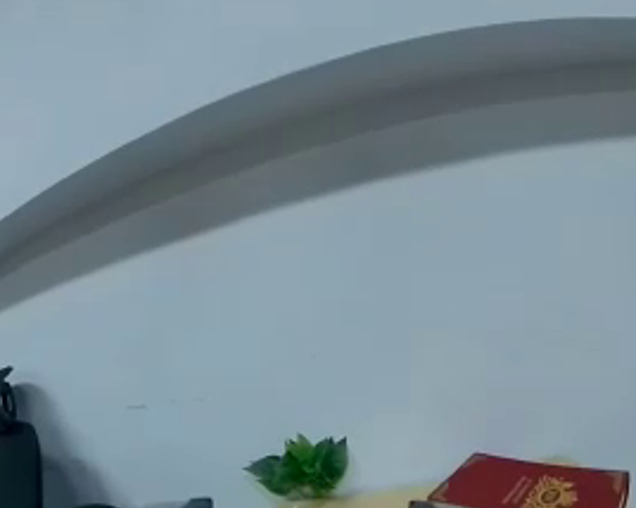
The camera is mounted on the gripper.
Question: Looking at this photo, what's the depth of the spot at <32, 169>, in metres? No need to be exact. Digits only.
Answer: 0.67

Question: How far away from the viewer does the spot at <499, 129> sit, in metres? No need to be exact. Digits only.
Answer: 0.65

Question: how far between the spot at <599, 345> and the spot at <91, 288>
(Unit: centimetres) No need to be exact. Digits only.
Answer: 112

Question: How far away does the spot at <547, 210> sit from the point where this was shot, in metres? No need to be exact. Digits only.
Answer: 0.62

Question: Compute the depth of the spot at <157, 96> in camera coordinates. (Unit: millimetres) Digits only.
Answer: 613

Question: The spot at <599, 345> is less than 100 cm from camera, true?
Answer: yes

